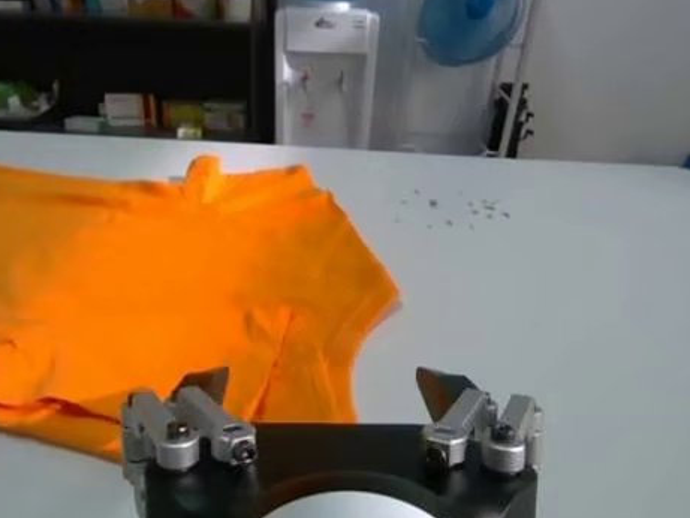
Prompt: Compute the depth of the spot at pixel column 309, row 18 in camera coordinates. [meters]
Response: 1.380 m

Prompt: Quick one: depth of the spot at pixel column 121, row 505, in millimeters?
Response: 208 mm

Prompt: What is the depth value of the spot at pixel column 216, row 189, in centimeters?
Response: 48.3 cm

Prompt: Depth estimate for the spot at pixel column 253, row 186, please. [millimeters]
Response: 493 mm

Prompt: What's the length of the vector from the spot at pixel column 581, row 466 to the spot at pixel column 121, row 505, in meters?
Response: 0.219 m

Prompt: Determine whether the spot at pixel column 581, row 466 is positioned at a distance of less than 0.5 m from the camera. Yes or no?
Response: yes

